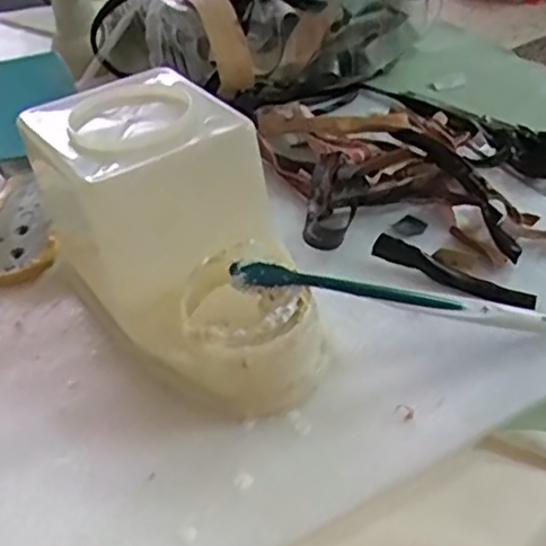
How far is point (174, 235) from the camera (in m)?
0.33
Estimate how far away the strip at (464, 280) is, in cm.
42.9
